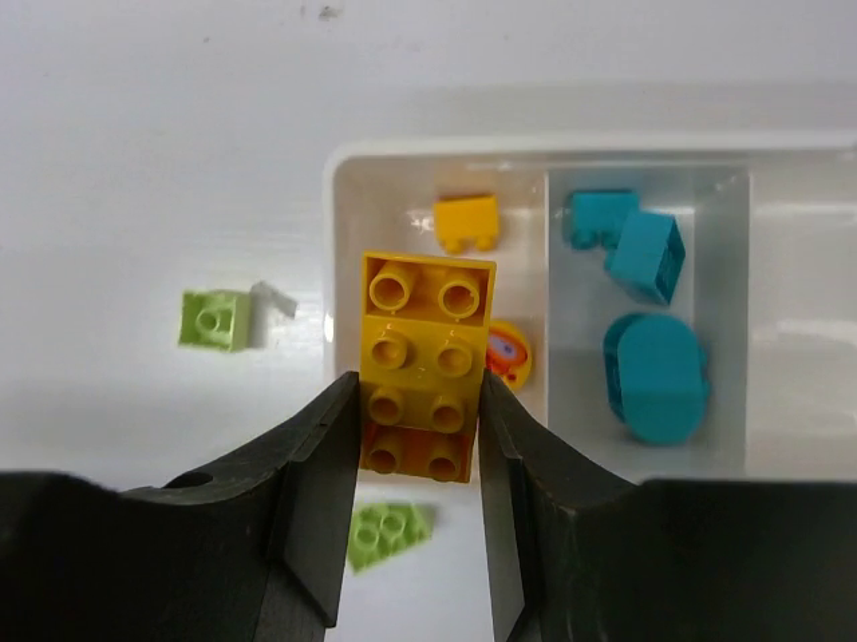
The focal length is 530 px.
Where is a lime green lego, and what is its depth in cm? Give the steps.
Pixel: (384, 528)
Opposite edges: (372, 504), (395, 552)
Span in the image = sqrt((395 - 372)^2 + (552 - 504)^2) = 53 px
Real span ≈ 2.9 cm
Depth = focal length * real span / span in the image = 530 * 2.9 / 53 = 29.0 cm
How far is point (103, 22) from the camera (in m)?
0.310
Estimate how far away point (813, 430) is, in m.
0.280
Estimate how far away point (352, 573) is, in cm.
30.1
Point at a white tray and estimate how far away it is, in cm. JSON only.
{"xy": [766, 415], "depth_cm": 28.1}
